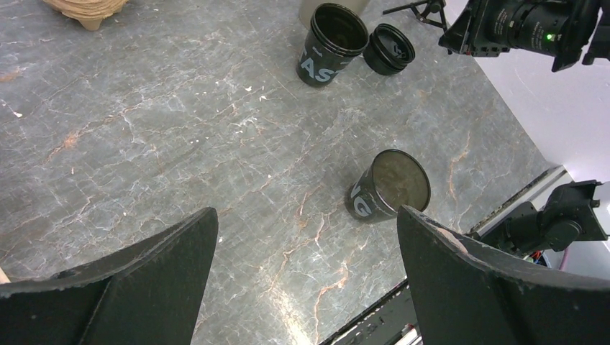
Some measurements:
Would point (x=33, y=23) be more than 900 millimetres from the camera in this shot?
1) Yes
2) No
2
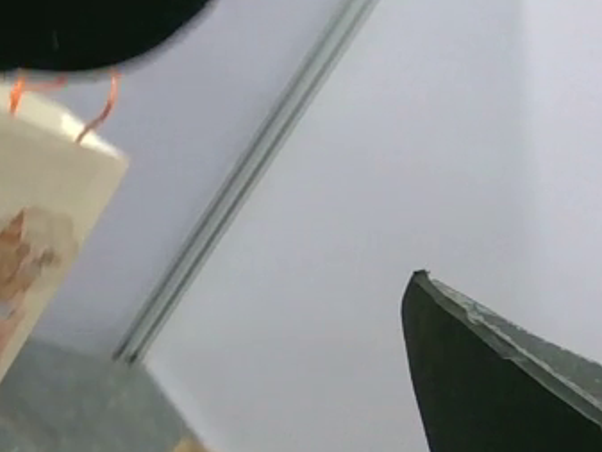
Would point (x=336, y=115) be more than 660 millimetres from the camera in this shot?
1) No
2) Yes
2
